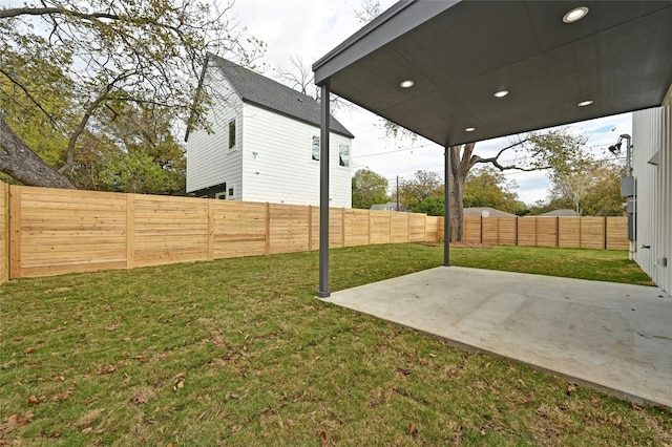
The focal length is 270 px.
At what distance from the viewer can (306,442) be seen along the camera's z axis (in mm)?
1352

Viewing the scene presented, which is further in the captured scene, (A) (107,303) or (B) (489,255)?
(B) (489,255)

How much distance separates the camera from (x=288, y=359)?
213cm

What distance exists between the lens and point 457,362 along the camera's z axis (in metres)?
2.09

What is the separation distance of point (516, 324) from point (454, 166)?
35.5 ft

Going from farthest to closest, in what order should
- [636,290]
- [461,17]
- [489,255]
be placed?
1. [489,255]
2. [636,290]
3. [461,17]

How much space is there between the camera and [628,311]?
3.15 metres

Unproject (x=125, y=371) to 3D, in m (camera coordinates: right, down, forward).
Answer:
(-1.52, 1.07, 1.94)

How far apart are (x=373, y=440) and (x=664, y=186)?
556 cm

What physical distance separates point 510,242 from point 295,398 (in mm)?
14665

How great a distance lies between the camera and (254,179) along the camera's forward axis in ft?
31.0

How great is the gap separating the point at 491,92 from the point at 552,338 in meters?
3.18

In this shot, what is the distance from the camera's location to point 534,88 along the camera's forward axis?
11.9ft

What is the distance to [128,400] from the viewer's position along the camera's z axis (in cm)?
165

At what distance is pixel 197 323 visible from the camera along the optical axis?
2838 mm

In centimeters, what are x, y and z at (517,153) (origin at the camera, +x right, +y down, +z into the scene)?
(830, -320, 1232)

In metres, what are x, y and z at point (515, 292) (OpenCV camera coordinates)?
(2.70, 1.04, 4.05)

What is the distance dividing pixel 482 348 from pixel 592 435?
882mm

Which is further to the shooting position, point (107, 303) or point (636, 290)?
point (636, 290)

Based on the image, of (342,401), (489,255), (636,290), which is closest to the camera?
(342,401)

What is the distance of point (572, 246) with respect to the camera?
11.9 meters

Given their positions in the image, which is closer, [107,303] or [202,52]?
[107,303]

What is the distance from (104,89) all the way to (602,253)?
15852 mm
